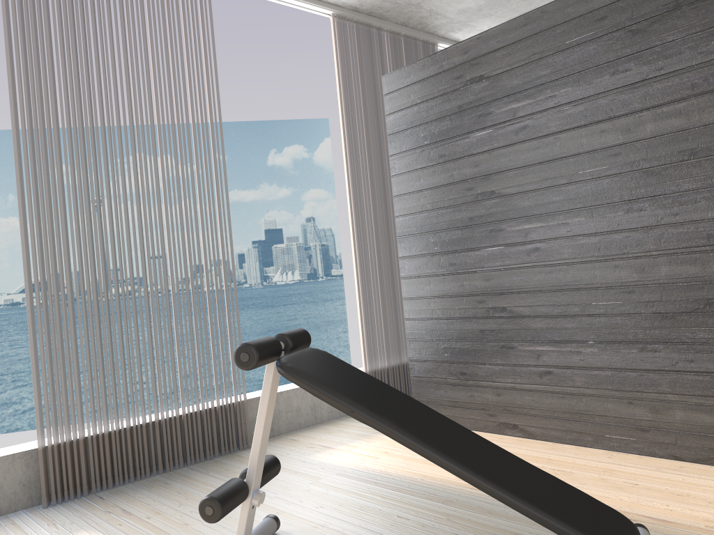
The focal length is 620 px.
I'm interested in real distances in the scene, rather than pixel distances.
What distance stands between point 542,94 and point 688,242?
99cm

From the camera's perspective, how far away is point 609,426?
2.87m

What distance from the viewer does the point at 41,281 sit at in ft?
9.39

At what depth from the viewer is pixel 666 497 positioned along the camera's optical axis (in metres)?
2.27

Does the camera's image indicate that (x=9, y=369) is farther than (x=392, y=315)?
Yes

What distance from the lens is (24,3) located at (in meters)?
2.90

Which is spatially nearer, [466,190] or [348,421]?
[466,190]

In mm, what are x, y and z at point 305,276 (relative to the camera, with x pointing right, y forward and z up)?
(-2738, 33039, -503)

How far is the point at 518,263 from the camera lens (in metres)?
3.18

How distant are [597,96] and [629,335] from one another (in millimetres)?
1095

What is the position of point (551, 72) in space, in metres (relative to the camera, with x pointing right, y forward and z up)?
(0.94, 2.98, 0.94)

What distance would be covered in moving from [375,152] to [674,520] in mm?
3015

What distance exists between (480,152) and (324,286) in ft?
98.6

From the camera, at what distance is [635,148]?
8.89ft

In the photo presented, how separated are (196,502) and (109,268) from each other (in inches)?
47.7

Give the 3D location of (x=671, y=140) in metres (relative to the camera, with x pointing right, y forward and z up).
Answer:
(1.32, 2.60, 0.53)

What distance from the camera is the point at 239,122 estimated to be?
107ft

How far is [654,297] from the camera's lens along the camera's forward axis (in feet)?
8.81

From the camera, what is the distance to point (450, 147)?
346 cm

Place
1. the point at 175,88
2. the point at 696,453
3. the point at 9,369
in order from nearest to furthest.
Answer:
1. the point at 696,453
2. the point at 175,88
3. the point at 9,369

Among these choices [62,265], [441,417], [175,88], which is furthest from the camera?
[175,88]

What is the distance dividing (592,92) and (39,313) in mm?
2734
